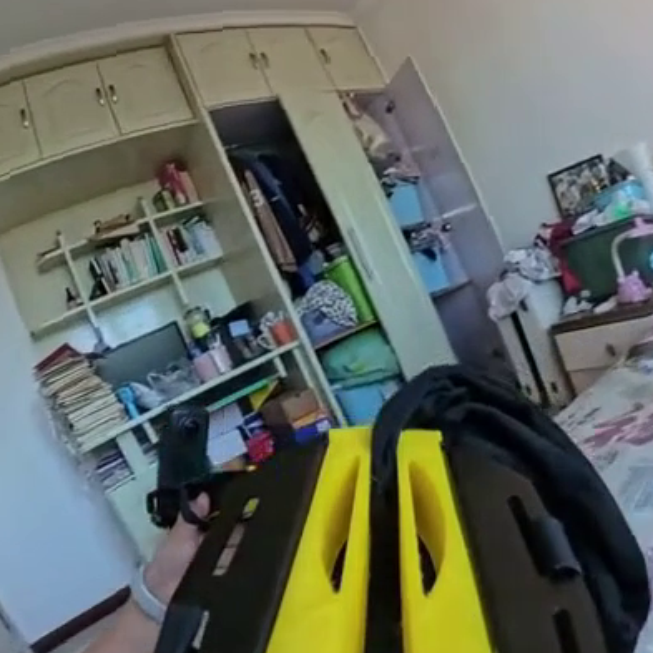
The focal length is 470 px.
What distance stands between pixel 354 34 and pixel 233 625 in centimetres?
359.2

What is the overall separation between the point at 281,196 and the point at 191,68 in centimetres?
88.1

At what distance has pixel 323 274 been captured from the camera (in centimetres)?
260.4

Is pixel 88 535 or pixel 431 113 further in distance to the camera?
pixel 431 113

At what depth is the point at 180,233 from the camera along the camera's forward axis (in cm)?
267.4

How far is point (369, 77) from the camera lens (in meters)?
2.939

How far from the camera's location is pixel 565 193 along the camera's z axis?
2.222 meters

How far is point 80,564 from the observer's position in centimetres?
217.5

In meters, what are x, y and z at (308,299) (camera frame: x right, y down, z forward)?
(-0.095, -0.142, 2.470)

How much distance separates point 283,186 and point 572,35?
1.687 metres

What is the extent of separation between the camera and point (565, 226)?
77.77 inches

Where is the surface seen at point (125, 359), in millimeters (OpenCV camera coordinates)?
(-1044, 136, 2335)

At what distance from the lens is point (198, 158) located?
8.398 ft

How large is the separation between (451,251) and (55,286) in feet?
7.777

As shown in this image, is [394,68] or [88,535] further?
[394,68]

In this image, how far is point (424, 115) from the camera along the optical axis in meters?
2.818

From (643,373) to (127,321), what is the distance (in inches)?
95.23

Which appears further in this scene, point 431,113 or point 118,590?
point 431,113

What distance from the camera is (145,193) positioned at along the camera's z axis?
2.725m

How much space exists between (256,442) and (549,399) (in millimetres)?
1532

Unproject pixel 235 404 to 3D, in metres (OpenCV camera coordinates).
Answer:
(-0.488, 0.398, 2.444)
